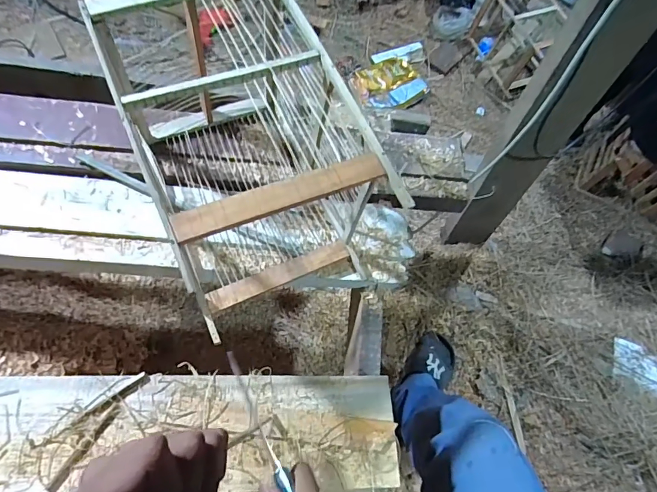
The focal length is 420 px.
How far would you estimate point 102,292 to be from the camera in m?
1.010

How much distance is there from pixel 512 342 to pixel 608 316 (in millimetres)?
354

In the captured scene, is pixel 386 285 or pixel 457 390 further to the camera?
pixel 457 390

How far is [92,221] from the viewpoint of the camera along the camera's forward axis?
59.8cm

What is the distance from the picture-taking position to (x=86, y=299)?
973mm

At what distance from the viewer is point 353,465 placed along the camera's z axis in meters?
0.441

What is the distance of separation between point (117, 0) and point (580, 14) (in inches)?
25.81

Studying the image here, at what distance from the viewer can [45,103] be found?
0.663 meters

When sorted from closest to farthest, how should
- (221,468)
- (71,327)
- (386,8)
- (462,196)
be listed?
(221,468) → (462,196) → (71,327) → (386,8)

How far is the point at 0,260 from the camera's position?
1.874ft

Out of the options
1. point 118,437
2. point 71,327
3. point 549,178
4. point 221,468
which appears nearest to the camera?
point 221,468

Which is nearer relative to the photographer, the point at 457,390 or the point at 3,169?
the point at 3,169

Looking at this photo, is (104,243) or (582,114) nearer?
(104,243)

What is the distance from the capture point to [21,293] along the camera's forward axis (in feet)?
3.086

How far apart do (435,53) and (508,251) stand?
92.7 centimetres

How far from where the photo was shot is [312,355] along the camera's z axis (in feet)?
3.204

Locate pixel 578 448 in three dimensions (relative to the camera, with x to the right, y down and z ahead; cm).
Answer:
(61.4, 49.5, 103.8)

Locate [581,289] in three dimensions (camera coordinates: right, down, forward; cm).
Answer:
(75.8, 13.0, 126.7)

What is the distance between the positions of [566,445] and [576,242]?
623 millimetres

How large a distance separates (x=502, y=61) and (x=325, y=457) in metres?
1.734

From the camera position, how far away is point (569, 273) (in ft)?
4.235

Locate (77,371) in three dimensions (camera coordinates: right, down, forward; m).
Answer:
(-0.416, 0.208, 0.704)

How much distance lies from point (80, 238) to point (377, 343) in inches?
17.21
